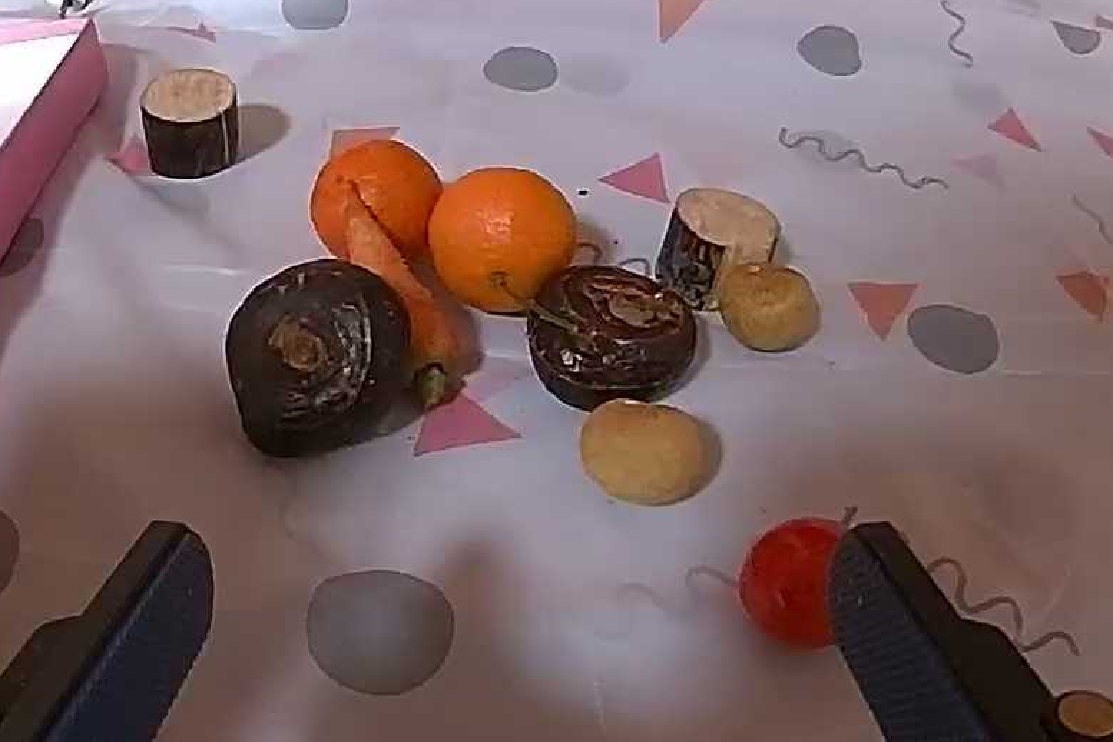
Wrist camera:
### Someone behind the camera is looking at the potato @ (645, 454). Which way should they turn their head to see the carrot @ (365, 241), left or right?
left

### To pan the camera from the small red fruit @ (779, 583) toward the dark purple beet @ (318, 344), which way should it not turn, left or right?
right

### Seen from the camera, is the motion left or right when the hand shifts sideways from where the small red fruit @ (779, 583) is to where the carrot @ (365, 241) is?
left

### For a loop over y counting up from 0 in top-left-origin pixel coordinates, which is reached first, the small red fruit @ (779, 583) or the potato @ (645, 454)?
the potato

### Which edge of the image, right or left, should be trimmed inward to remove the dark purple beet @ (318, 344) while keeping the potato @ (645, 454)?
left

